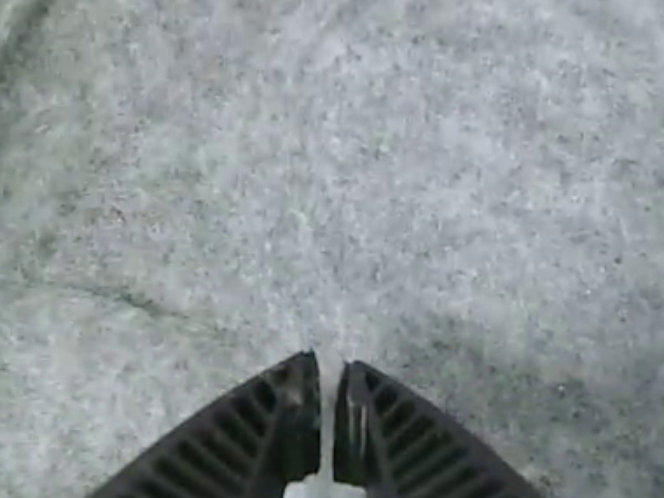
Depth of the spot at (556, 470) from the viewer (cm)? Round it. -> It's about 15 centimeters away.
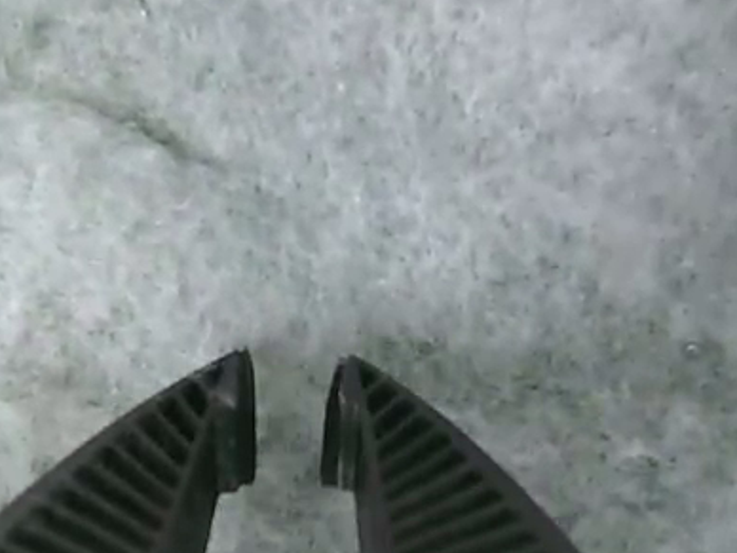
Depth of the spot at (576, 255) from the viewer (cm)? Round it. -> It's about 14 centimeters away.
